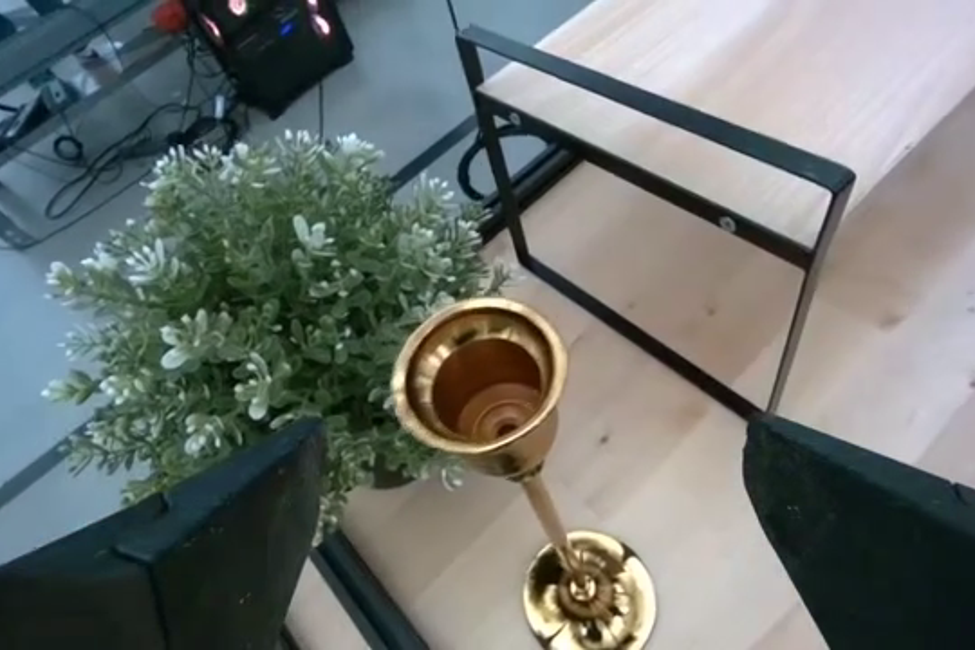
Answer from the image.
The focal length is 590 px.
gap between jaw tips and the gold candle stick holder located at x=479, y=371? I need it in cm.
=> About 2.0 cm
